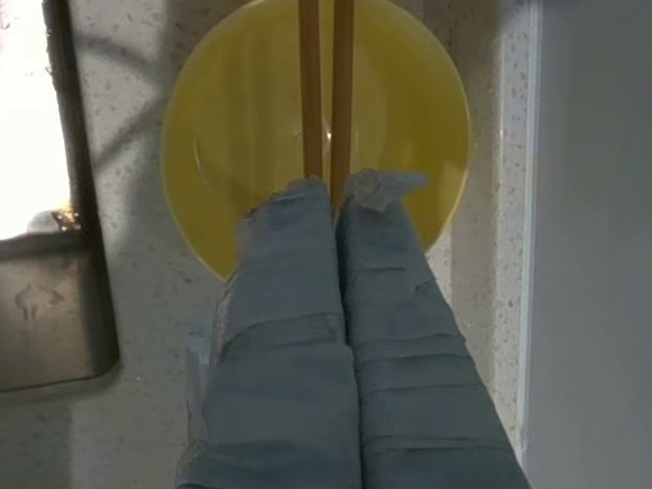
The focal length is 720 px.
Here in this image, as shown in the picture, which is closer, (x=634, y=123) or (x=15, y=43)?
(x=634, y=123)

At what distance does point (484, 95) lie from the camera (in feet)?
1.01

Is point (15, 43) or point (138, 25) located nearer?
point (138, 25)

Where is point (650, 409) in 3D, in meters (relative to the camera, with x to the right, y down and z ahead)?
(0.115, 0.059, 0.268)

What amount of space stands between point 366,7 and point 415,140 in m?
0.06

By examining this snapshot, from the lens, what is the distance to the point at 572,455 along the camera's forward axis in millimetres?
313

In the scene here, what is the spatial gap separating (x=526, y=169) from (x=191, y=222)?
14.1cm

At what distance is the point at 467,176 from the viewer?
0.962 feet

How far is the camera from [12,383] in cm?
32.8

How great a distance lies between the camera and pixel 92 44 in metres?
0.28

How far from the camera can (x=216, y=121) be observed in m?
0.29

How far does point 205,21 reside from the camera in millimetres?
293

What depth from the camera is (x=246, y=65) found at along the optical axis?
0.29 meters

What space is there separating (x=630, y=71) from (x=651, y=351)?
0.10m

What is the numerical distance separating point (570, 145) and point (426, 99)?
0.06 m

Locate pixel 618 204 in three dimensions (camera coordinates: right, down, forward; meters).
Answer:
(0.106, -0.014, 0.273)
